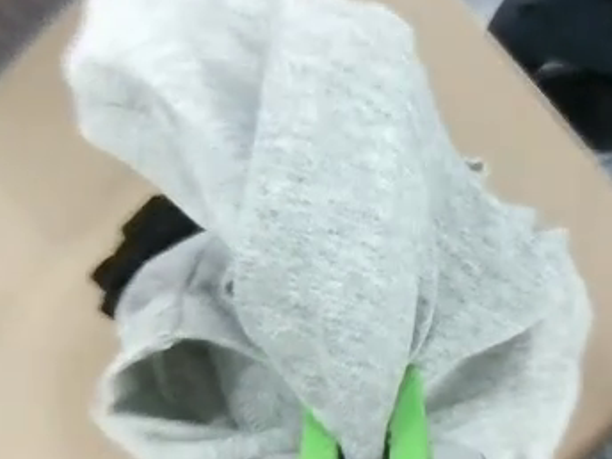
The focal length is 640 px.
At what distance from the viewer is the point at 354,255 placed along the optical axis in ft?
0.390

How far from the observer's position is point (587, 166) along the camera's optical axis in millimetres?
468

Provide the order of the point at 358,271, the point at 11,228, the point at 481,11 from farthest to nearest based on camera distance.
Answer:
the point at 481,11
the point at 11,228
the point at 358,271

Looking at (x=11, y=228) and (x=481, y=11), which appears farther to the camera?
(x=481, y=11)

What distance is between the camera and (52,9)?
1.434ft

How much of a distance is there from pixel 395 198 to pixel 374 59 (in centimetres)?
2.9

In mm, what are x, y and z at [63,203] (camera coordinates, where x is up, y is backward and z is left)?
(19, -457, 180)

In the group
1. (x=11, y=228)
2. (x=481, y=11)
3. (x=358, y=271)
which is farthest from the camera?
(x=481, y=11)

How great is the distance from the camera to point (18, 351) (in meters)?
0.460

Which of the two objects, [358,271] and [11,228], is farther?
[11,228]

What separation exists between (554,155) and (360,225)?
15.51 inches

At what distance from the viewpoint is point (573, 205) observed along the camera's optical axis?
0.469m

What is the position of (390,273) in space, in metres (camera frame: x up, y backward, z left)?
(-0.008, -0.119, -0.016)

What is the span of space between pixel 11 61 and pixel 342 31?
16.04 inches

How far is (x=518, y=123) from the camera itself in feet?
1.525

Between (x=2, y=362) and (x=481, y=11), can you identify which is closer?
(x=2, y=362)

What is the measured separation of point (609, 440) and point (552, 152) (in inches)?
9.62

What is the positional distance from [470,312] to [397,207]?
1.43 inches

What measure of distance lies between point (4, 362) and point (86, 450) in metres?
0.093

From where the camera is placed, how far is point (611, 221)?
18.53 inches

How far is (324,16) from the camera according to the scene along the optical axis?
127 millimetres

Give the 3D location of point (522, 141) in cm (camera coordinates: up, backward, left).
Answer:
(6.7, -46.5, -16.1)

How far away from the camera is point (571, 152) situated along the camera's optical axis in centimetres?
46.7
